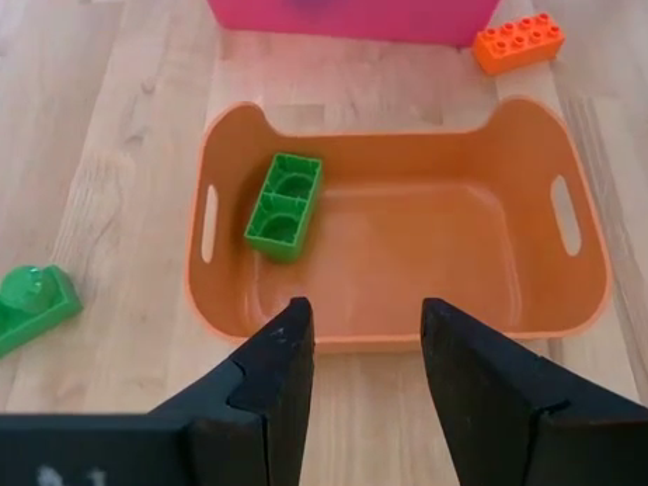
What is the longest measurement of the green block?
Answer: 6.7 cm
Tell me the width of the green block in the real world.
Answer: 3.5 cm
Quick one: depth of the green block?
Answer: 28.0 cm
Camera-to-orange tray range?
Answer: 30.9 cm
